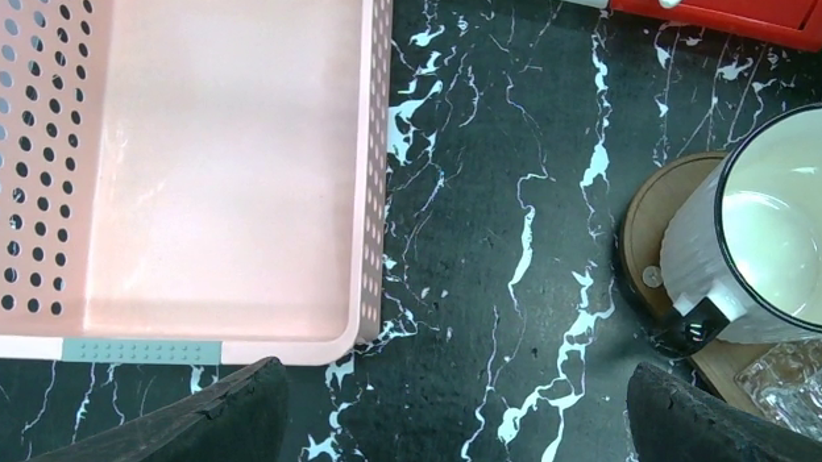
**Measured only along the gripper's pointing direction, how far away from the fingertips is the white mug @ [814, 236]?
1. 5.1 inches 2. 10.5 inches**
1.

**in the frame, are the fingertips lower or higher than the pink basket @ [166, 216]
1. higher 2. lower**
2.

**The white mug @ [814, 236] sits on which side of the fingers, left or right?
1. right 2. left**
1.

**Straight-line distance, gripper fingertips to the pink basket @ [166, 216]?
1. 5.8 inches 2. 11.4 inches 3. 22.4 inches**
2.

